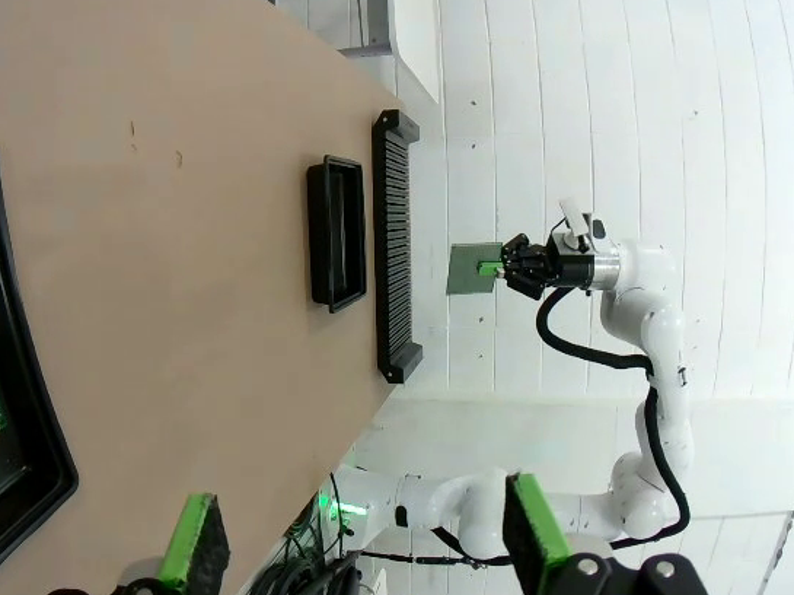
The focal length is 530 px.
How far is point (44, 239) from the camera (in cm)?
25.1
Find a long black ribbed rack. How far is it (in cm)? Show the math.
Pixel: (395, 129)
Edge pixels: (395, 110), (399, 382)
Size in pixels = √((399 - 395)² + (382 - 110)²) = 272 px
Actual size ≈ 47.2 cm
Distance from the camera = focal length · actual size / size in pixels = 530 · 47.2 / 272 = 92.0 cm
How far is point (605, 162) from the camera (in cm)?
184.7
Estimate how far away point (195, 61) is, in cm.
37.0
